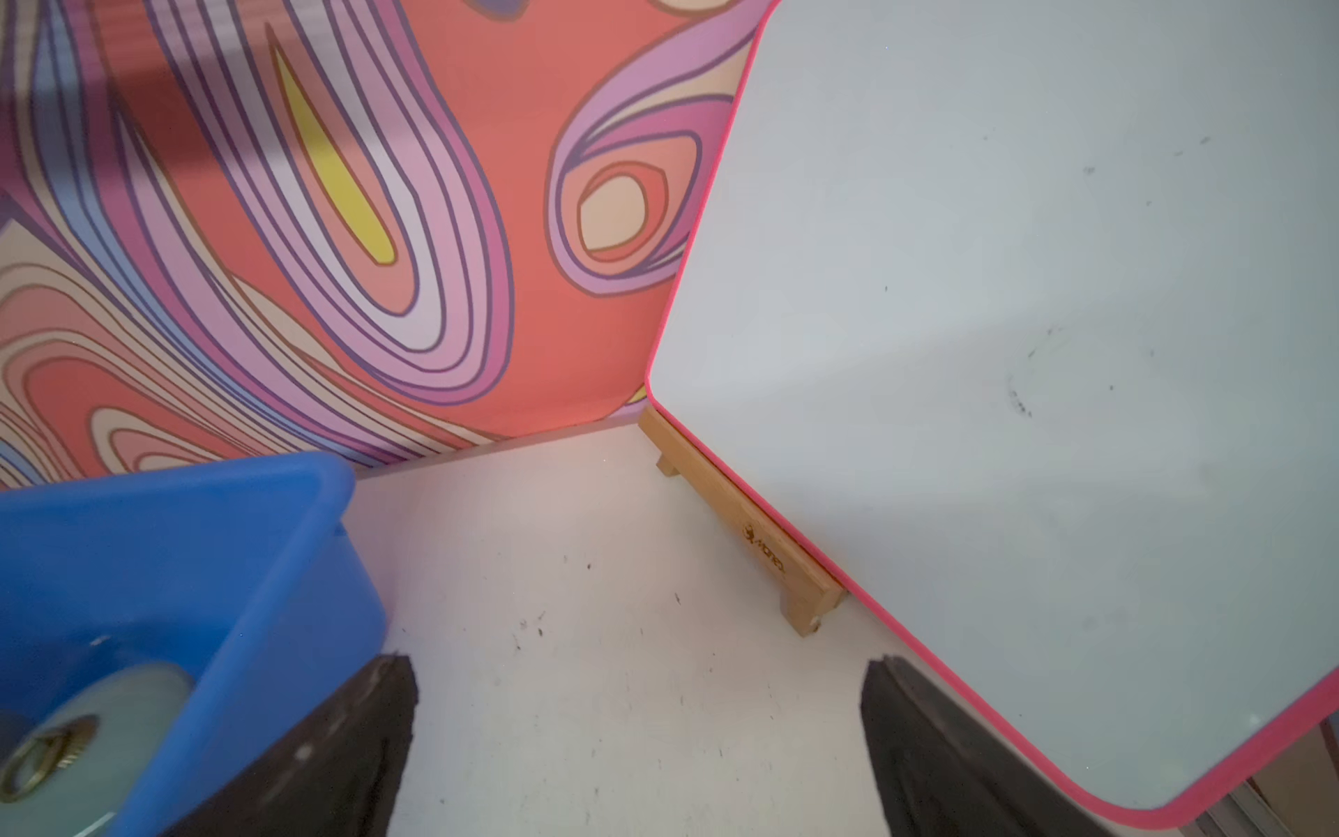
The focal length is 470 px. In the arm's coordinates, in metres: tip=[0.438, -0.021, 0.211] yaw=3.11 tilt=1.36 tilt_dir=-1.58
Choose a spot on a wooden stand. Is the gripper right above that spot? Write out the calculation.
Wooden stand: at (811, 591)
Going straight down, the gripper lands: below the picture
Offset right in the picture ≈ 0.071 m
Offset up in the picture ≈ 0.103 m
Picture right, in the arm's axes = (cos(yaw), sin(yaw)) = (cos(3.11), sin(3.11)) = (-1.000, 0.032)
Picture up, in the arm's axes = (-sin(yaw), cos(yaw)) = (-0.032, -1.000)
Move = offset right * picture right + offset up * picture up = 0.071 * (-1.000, 0.032) + 0.103 * (-0.032, -1.000) = (-0.074, -0.101) m
Target = tip + move = (0.438, -0.021) + (-0.074, -0.101) = (0.364, -0.122) m
Length of the move = sqrt((-0.074)^2 + (-0.101)^2) = 0.125 m
Lined up (within 0.02 m)? 0.125 >= 0.02, so no
